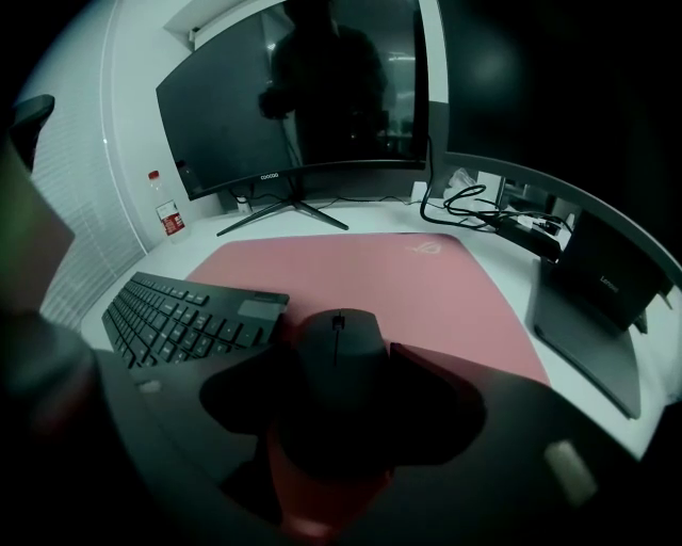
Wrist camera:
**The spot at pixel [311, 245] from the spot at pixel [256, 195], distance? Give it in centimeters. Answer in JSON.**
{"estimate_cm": 35.5}

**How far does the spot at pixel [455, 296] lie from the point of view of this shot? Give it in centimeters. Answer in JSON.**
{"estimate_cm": 13.3}

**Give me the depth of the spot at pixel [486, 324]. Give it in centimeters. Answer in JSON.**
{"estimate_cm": 10.6}

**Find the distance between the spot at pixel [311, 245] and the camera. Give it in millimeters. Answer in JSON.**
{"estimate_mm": 226}

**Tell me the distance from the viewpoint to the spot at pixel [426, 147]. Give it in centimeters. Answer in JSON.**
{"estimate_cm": 21.0}

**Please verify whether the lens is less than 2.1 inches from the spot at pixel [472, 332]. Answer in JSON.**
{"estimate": false}

